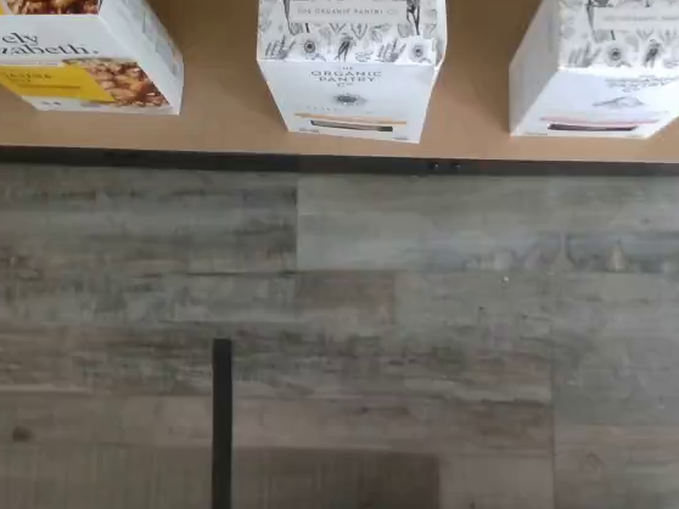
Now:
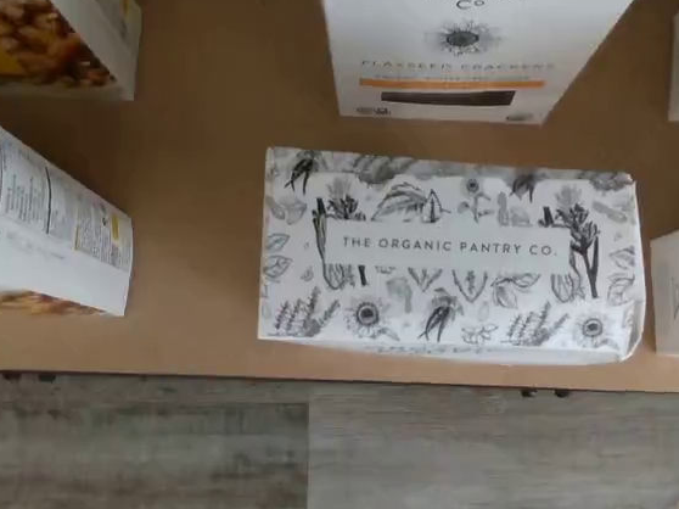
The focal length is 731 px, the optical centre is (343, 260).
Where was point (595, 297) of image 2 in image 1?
[418, 34]
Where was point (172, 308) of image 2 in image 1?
[209, 110]
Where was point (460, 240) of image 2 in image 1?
[354, 8]
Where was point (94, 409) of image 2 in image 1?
[158, 192]
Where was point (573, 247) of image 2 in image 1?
[408, 10]
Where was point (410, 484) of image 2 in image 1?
[363, 237]
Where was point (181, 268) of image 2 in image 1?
[214, 85]
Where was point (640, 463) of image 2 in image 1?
[512, 223]
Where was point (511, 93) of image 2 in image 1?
out of view
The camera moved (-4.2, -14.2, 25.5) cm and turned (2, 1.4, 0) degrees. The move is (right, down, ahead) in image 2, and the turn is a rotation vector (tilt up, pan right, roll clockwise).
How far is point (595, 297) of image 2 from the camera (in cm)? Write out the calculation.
Same point in image 1: (418, 34)
Lens distortion: small
With the camera's turn undone = (418, 34) rotated by (-2, -1.4, 0) degrees = (399, 62)
Parallax in y = 62 - 297 = -235 px
Pixels from centre = 62 - 260 = -198 px
Depth = (focal length * move down - pixels from centre * move ahead) / parallax = (731 * (-14.2) - (-198) * 25.5) / (-235) = (-10380.2 - (-5049)) / (-235) = -5331.2 / (-235) = 22.7 cm
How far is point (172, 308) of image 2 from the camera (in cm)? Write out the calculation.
Same point in image 1: (209, 110)
Lens distortion: small
With the camera's turn undone = (209, 110) rotated by (-2, -1.4, 0) degrees = (191, 136)
Parallax in y = 136 - 308 = -172 px
Pixels from centre = 136 - 260 = -124 px
Depth = (focal length * move down - pixels from centre * move ahead) / parallax = (731 * (-14.2) - (-124) * 25.5) / (-172) = (-10380.2 - (-3162)) / (-172) = -7218.2 / (-172) = 42.0 cm
